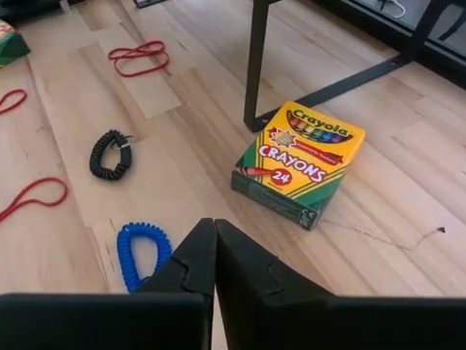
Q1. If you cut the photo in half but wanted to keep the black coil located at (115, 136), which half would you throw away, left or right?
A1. Right

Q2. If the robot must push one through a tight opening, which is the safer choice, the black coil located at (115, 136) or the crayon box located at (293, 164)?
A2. The black coil

